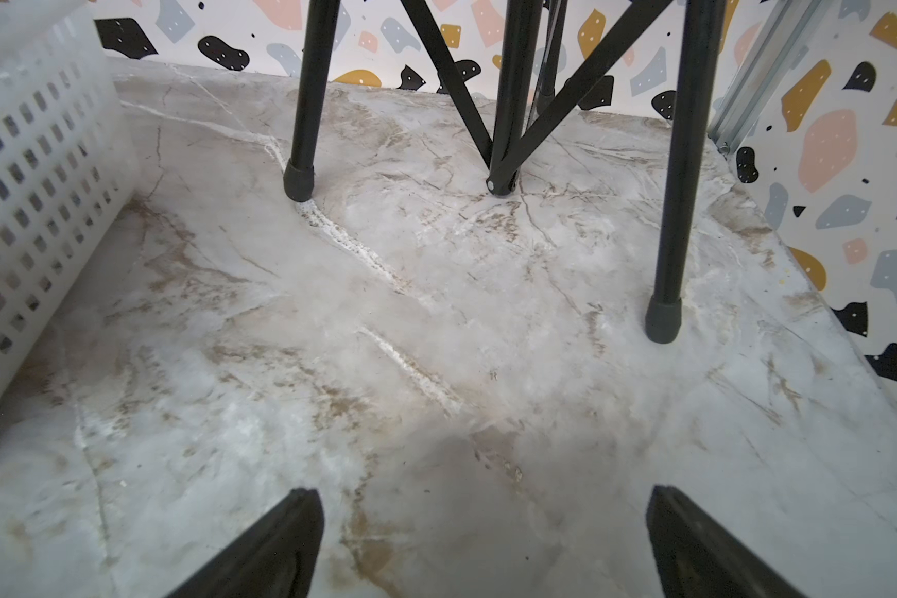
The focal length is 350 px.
distance from fingertips to the basket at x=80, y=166:
253 millimetres.
